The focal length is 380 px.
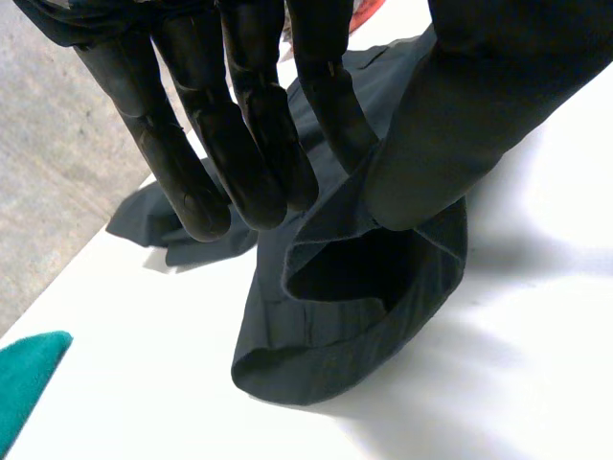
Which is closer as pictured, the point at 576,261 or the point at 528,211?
the point at 576,261

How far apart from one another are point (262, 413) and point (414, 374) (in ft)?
0.345

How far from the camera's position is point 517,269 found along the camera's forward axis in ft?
0.743

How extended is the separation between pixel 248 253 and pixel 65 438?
0.241 metres

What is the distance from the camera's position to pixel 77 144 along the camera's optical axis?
0.744m

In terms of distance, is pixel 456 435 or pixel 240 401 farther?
pixel 240 401

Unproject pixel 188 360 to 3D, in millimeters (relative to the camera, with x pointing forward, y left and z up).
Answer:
(326, 104, -111)

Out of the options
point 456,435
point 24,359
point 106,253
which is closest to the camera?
point 456,435

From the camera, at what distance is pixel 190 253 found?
447mm

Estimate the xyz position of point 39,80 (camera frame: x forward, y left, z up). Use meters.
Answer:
(0.695, 0.499, 0.284)

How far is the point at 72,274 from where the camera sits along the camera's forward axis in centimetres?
68.7

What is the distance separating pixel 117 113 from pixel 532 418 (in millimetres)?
866

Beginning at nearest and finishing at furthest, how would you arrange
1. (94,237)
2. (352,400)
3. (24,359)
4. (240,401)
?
1. (352,400)
2. (240,401)
3. (24,359)
4. (94,237)

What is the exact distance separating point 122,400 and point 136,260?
0.793 ft

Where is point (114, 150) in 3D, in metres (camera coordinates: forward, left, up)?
(0.791, 0.408, 0.174)

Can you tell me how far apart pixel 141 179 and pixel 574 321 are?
32.79 inches

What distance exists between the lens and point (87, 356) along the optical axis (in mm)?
429

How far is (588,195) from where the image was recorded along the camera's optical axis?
232 millimetres

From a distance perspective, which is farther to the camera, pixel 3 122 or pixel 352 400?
pixel 3 122

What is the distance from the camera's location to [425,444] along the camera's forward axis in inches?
7.56

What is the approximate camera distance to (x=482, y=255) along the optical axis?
0.248m

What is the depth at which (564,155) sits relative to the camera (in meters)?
0.260

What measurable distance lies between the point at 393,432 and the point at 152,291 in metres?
0.335
